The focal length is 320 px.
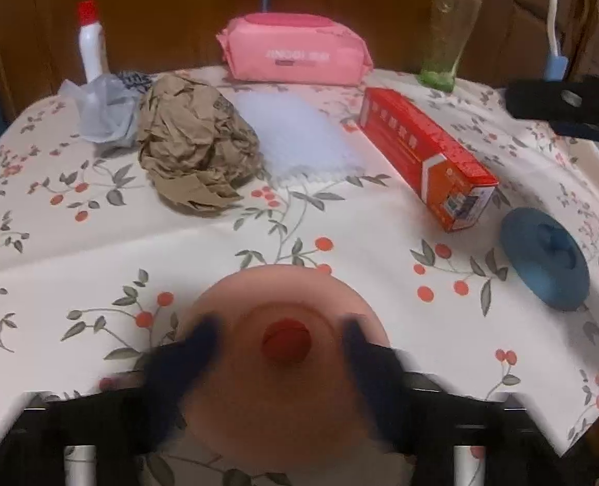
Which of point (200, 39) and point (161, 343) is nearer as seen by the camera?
point (161, 343)

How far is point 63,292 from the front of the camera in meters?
0.137

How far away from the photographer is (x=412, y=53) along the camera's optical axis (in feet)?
1.394

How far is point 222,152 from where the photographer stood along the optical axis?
0.164 meters

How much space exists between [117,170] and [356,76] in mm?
283

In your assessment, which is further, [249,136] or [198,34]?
[198,34]

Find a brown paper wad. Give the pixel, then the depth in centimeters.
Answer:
(196, 154), 15.4 centimeters

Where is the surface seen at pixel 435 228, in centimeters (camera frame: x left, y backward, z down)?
(-9.0, -19.9, -1.0)

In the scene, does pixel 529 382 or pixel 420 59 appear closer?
pixel 529 382

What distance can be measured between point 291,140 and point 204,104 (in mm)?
90

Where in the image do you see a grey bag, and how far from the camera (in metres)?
[106,108], 0.181 metres

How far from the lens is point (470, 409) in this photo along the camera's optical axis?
0.220ft

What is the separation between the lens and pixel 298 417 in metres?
0.106

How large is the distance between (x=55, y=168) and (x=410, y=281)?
0.284 metres

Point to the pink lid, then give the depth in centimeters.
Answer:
(282, 374), 11.7 centimeters

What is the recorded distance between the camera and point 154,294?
0.146 m

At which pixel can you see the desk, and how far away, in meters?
(18, 271), 0.139 meters

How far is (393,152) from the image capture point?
23.8 centimetres

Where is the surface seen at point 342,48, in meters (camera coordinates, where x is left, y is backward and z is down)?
(-0.053, -0.314, -0.221)

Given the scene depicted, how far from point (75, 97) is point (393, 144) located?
0.246 metres

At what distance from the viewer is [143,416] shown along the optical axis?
0.066m
